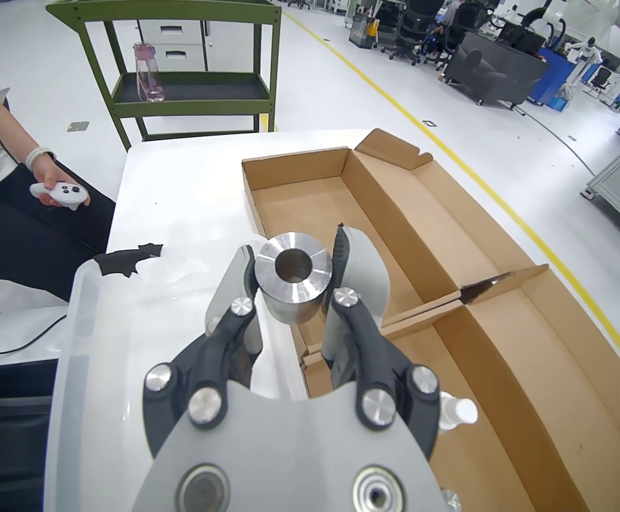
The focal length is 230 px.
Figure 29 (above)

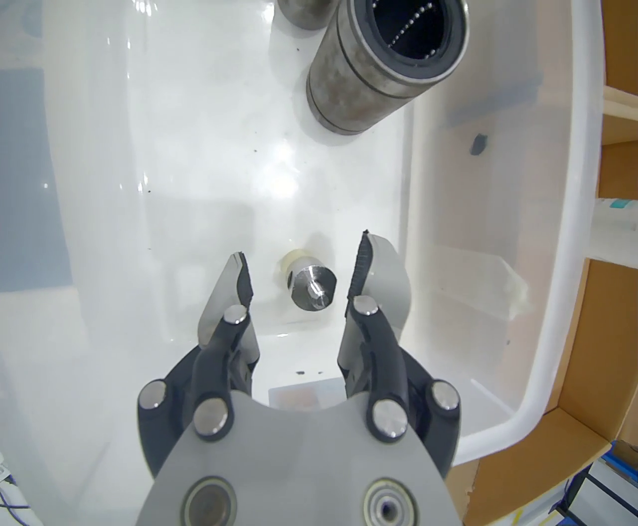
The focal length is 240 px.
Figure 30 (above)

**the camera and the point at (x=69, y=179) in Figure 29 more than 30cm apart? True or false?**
True.

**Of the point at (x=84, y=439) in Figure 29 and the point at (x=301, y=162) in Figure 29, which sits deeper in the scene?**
point at (x=301, y=162) in Figure 29

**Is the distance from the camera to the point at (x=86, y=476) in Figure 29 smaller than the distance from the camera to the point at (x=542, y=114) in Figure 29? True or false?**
True.

